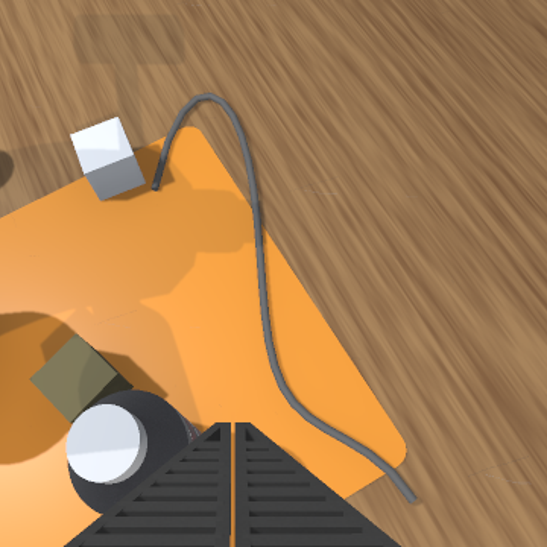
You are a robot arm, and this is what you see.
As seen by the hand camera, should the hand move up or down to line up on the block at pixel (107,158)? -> up
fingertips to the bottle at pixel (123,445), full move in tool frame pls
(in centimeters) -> 4 left, 4 down, 5 forward
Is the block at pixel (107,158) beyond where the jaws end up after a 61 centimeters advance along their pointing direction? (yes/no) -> no
